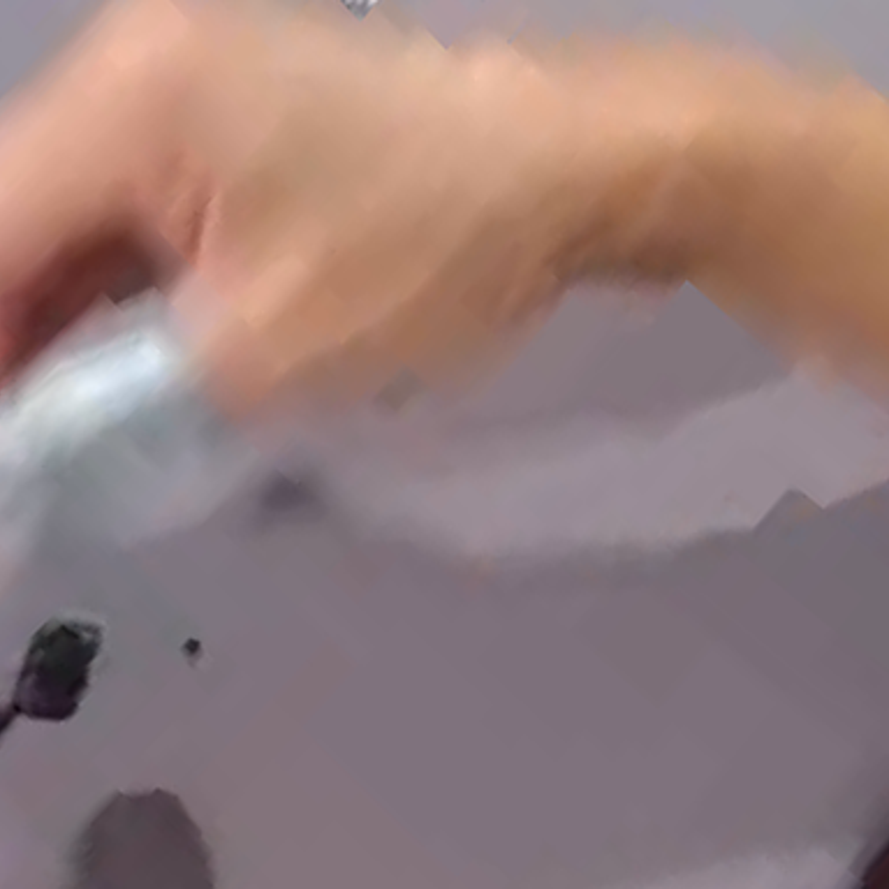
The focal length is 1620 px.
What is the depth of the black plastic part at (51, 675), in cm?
32.3
